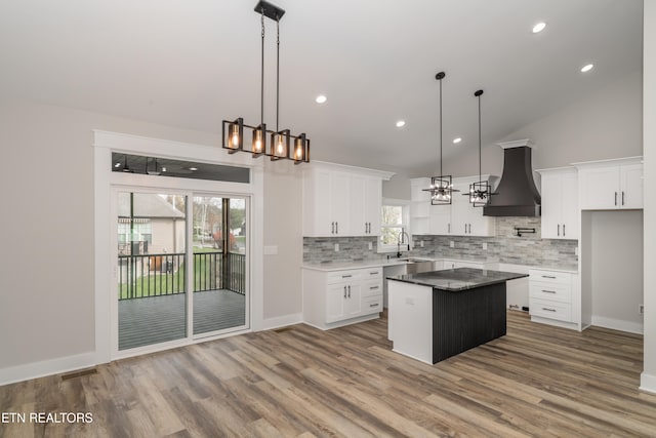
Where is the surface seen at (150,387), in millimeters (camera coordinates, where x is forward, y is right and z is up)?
(3580, -1792, -1694)

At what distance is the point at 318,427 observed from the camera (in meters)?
2.88

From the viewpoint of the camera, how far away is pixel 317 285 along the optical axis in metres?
5.69

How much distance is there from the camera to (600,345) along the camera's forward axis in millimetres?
4906

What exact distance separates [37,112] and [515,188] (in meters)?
7.06

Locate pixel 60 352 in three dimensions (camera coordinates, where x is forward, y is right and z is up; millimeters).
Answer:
(3922, -2948, -1471)

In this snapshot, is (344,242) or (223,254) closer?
(223,254)

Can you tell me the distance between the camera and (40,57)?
10.9ft

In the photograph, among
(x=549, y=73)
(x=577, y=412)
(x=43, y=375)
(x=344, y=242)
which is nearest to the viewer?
(x=577, y=412)

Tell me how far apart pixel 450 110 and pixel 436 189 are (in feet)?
6.08

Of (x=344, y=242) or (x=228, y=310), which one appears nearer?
(x=228, y=310)

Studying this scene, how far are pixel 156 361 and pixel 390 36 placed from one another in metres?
4.56

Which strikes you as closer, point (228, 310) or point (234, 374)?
point (234, 374)

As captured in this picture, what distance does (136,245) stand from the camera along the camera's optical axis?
452 cm

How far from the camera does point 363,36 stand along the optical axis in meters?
3.72

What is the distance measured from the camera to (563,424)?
292 centimetres

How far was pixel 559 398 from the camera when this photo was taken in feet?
11.0

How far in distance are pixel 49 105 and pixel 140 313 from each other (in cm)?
271

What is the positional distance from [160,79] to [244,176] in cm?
187

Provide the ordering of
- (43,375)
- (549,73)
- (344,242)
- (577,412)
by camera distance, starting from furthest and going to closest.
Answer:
(344,242)
(549,73)
(43,375)
(577,412)

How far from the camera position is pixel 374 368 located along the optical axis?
405cm

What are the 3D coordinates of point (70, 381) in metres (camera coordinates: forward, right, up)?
(3.71, -2.69, -1.69)

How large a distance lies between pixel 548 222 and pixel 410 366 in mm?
3875
